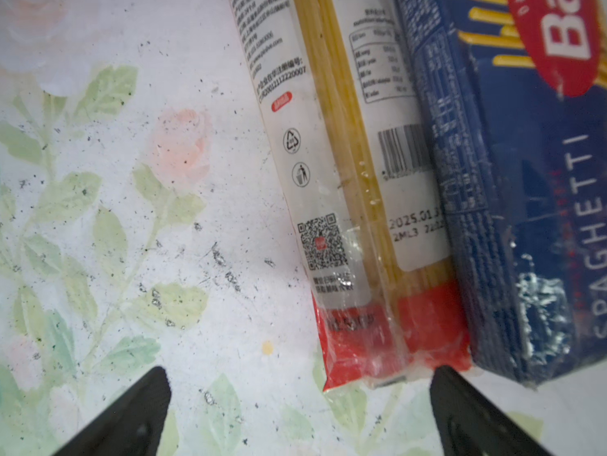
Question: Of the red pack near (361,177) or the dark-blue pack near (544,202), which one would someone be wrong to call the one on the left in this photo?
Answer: the dark-blue pack

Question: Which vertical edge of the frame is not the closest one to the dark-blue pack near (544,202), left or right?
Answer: left

